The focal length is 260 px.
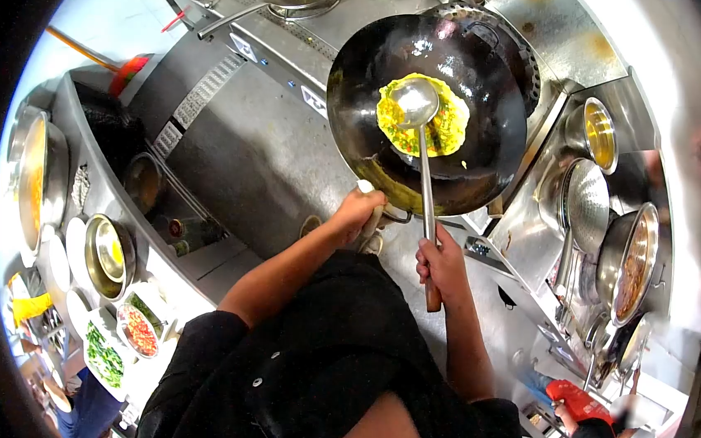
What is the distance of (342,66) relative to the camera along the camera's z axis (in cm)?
44.6

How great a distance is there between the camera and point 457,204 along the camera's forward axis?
0.545 metres

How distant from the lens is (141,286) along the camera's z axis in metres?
0.587

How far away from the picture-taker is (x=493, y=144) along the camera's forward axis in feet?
1.797

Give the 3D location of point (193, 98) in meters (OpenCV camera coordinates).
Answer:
(-1.043, -0.782, 1.292)

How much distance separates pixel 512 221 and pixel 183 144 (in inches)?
69.55

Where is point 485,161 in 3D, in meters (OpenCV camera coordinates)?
(0.337, -0.149, 0.565)

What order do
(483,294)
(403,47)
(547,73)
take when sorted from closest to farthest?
(403,47), (547,73), (483,294)

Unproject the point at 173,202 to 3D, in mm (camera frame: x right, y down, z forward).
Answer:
(-946, -92, 1107)

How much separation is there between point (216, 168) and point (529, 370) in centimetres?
294.2

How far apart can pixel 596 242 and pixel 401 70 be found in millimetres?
826

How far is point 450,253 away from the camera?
0.382 m

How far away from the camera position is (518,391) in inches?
64.66

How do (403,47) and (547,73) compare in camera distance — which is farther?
(547,73)

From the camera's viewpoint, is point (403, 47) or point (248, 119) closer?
point (403, 47)

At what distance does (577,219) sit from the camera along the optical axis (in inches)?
22.98

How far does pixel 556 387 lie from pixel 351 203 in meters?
2.223

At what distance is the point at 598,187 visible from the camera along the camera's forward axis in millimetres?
549

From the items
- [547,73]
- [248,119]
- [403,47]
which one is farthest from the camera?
[248,119]

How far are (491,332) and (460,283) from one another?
1.759 m

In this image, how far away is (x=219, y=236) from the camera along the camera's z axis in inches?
45.00

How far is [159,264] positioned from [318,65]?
75.7 centimetres

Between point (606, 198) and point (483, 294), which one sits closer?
point (606, 198)
